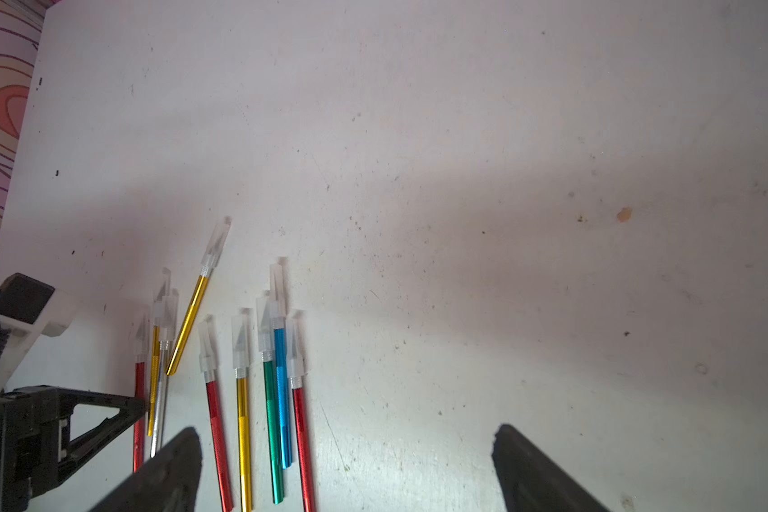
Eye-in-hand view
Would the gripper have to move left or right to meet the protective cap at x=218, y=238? left
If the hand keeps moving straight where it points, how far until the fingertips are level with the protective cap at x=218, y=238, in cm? approx. 20.7 centimeters
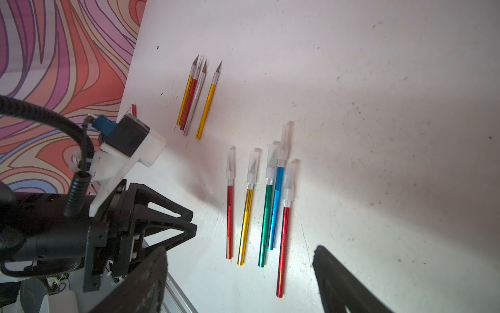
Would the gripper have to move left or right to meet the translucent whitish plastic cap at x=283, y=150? right
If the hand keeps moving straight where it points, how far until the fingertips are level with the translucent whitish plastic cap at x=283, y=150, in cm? approx. 13.2 centimeters
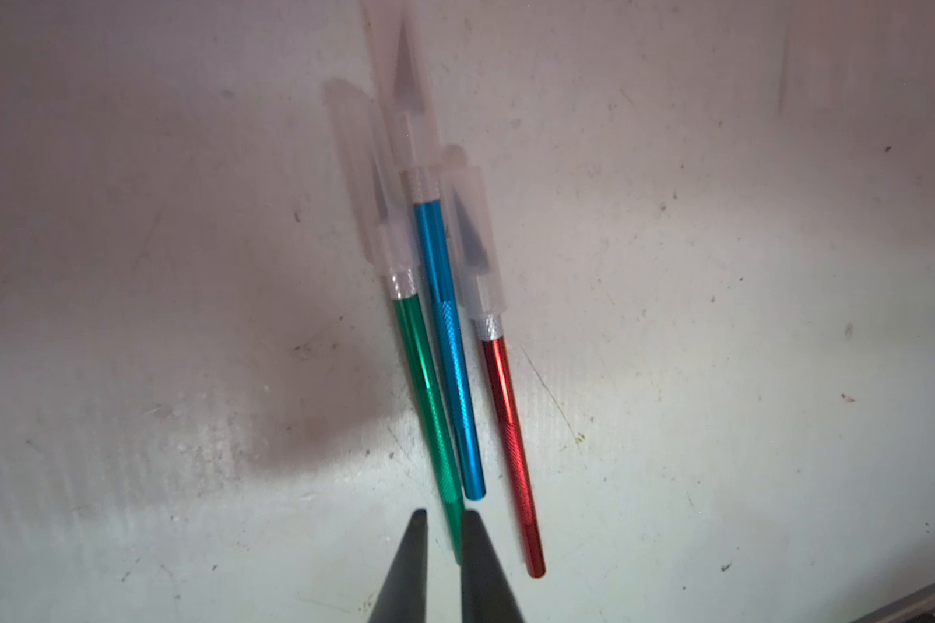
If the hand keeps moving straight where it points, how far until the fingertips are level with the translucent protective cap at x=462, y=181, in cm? approx. 5.2 centimeters
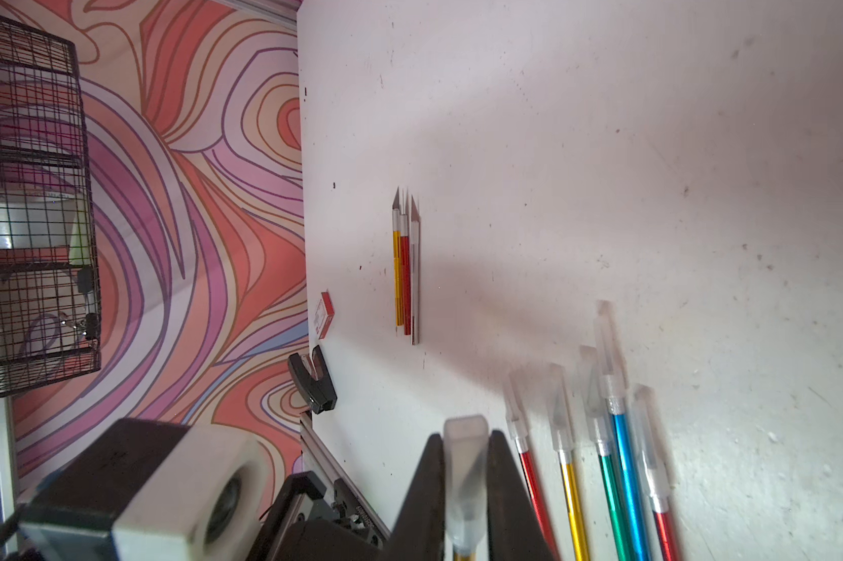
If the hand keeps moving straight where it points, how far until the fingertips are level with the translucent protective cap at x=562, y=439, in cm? approx. 8.0 centimeters
